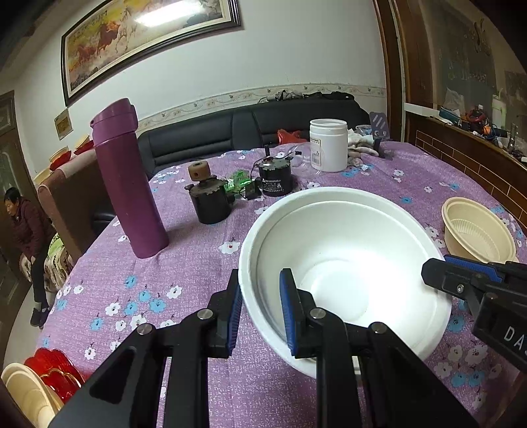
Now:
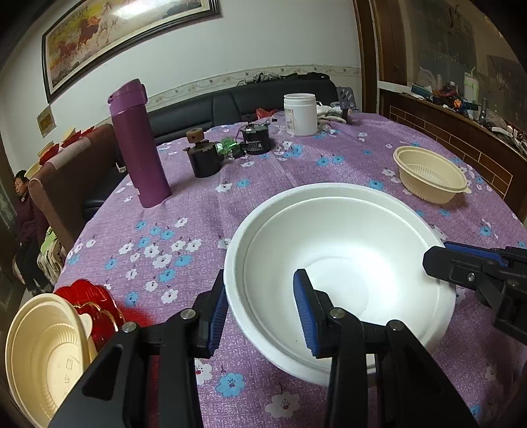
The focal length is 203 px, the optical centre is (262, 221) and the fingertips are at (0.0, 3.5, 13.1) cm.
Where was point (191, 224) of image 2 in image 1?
[185, 299]
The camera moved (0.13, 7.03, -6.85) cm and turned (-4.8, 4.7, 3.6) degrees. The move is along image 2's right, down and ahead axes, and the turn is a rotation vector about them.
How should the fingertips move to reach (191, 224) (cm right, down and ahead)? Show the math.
Same point in image 1: (185, 299)
Lens distortion: too large to triangulate
Depth ~ 27.0 cm
Right of the camera ~ -9.9 cm
Down from the camera ~ 0.4 cm
Offset = (right, down, depth) - fingertips = (-9.9, 0.4, 27.0) - (0.0, 3.5, 13.1) = (-9.9, -3.1, 13.9) cm
Would the fingertips close on that exact spot? no
